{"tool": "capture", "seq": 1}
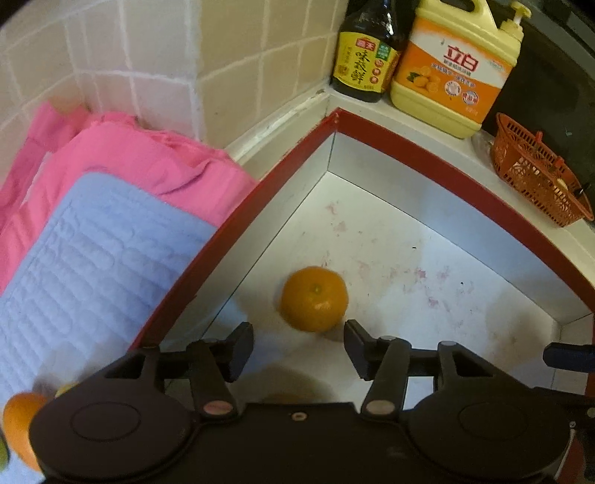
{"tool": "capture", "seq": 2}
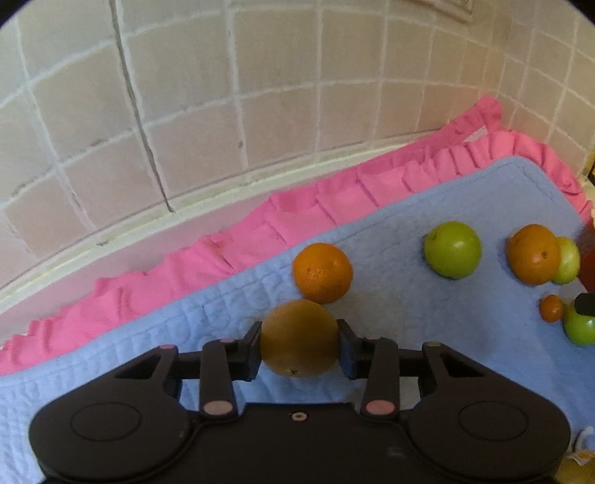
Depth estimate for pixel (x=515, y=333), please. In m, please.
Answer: 0.169
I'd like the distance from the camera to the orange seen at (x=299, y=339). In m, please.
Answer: 0.122
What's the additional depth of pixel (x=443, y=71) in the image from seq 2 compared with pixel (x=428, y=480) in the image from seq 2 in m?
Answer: 0.214
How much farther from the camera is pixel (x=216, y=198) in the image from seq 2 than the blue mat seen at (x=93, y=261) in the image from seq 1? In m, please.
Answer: 0.065
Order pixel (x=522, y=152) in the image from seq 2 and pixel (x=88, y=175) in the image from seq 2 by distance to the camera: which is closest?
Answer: pixel (x=88, y=175) in the image from seq 2
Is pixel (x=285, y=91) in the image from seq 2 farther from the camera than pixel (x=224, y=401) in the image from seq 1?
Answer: Yes.
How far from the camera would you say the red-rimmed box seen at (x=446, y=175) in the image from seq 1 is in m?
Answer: 0.168
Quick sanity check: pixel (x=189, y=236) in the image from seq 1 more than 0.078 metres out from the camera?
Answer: Yes.
